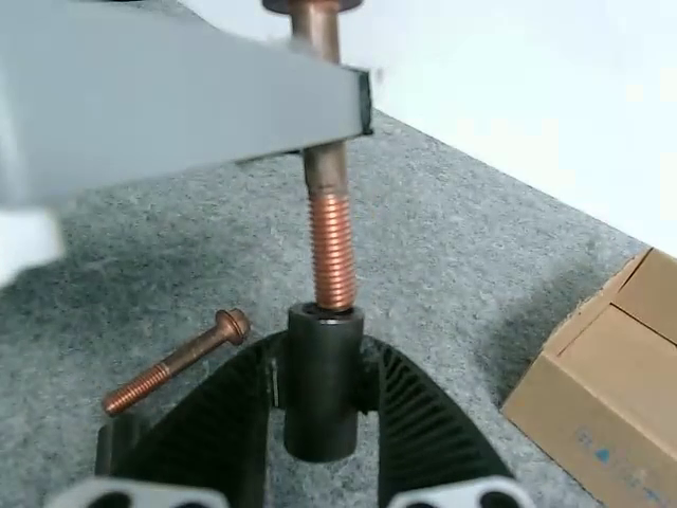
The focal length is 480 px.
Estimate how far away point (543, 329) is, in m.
0.310
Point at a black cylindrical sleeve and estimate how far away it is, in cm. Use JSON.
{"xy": [319, 370], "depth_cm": 11.1}
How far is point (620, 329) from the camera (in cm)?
32.4
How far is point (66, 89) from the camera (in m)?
0.050
